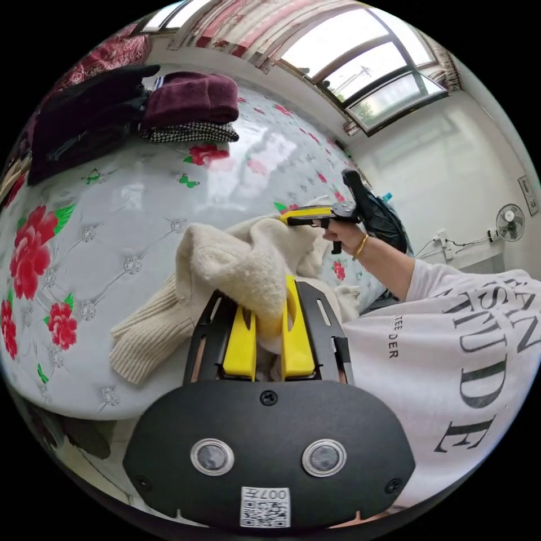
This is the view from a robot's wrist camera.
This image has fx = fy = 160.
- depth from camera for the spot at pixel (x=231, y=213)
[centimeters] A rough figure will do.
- 35 cm.
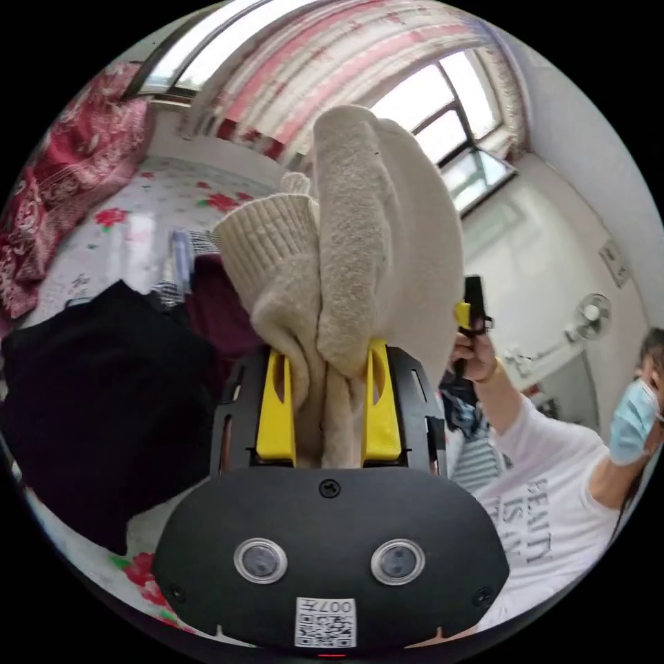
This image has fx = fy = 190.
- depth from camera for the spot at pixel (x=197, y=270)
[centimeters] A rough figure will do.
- 22 cm.
